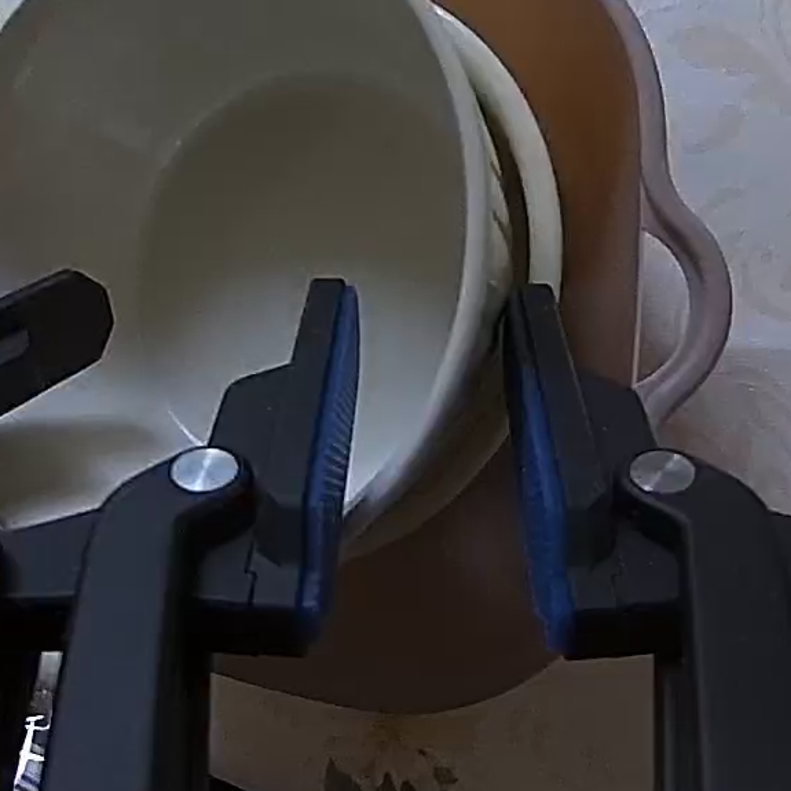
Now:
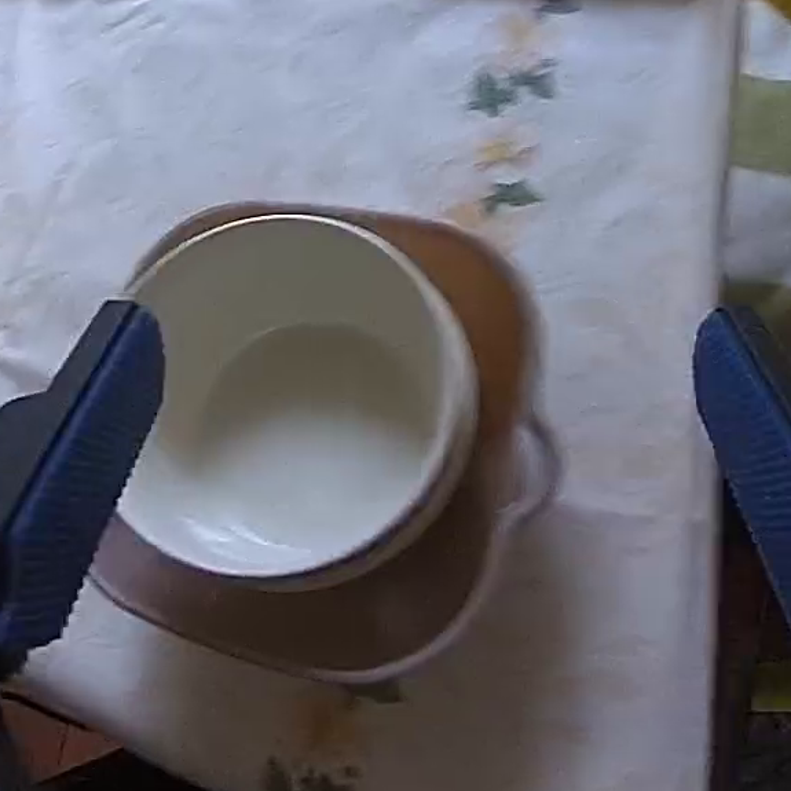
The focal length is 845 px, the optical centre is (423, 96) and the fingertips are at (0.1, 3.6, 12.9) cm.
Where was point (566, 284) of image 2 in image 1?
[660, 8]
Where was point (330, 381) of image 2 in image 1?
[316, 173]
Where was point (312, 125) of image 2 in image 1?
out of view
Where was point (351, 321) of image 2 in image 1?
[328, 64]
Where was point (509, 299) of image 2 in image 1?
[582, 20]
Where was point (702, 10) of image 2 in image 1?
out of view
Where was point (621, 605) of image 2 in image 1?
out of view
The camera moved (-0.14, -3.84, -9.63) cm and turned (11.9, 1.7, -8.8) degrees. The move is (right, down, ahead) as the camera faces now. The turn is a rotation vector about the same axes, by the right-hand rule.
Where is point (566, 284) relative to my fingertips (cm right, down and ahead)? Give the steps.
Match in image 1: (660, 8)
Lens distortion: too large to triangulate
Estimated depth ≈ 29.5 cm
Right of the camera ≈ 5.1 cm
Down from the camera ≈ 6.7 cm
From the fingertips = (right, down, depth) - fingertips = (5.1, 6.7, 29.5) - (0.1, 3.6, 12.9) = (5.0, 3.1, 16.6) cm
Between the fingers? no
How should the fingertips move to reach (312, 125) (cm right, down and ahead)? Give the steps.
Match in image 1: out of view, so can't triangulate
Estimated depth ≈ 36.5 cm
Right of the camera = (x - centre x) × depth / focal length = (312 - 423) × 36.5 / 845 = -4.8 cm
Down from the camera = (y - centre y) × depth / focal length = (125 - 96) × 36.5 / 845 = 1.3 cm
From the fingertips = (right, down, depth) - fingertips = (-4.8, 1.3, 36.5) - (0.1, 3.6, 12.9) = (-4.9, -2.3, 23.6) cm
Between the fingers? no
